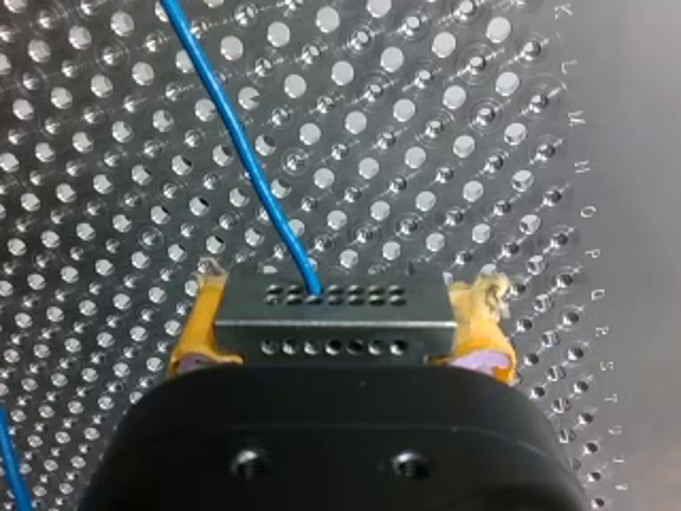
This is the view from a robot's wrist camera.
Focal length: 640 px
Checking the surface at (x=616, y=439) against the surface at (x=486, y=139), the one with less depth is the surface at (x=486, y=139).
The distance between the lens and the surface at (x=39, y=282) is 32.5 cm.
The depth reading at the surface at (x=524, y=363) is 33.7 cm.
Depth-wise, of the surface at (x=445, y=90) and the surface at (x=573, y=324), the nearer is the surface at (x=445, y=90).
